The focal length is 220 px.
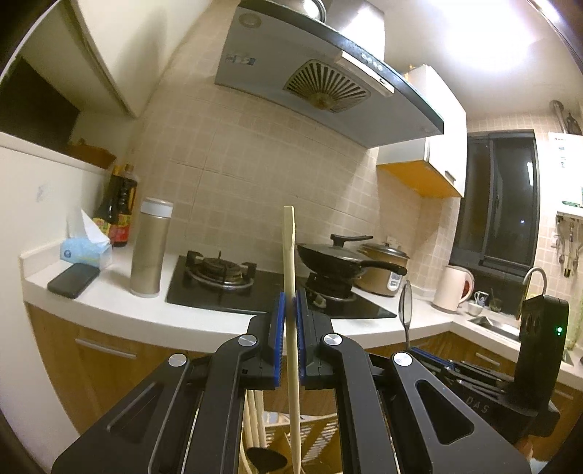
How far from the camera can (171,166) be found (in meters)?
0.784

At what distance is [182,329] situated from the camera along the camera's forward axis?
1.112ft

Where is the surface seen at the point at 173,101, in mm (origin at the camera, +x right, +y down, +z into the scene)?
(-507, -604, 723)

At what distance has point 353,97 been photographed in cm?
74.1

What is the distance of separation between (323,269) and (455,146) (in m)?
1.137

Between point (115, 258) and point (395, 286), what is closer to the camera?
point (115, 258)

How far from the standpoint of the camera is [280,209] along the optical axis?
3.312ft

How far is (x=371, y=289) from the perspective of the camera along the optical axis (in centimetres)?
103.4

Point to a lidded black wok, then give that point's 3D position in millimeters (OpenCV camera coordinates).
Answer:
(339,255), at (161, 44, 743)

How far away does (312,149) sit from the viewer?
3.361ft

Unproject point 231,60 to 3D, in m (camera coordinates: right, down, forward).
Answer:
(-0.222, -0.677, 0.610)

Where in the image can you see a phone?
(73, 280)

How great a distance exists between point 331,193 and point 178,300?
2.922 feet

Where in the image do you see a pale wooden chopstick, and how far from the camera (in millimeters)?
[290,277], 133 millimeters

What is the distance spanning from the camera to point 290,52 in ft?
1.852

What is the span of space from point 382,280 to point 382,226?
1.321ft

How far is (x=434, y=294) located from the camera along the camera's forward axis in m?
1.294

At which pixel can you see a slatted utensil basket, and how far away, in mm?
(316, 433), 181 mm

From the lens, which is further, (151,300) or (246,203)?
(246,203)

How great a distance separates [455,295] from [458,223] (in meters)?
0.852
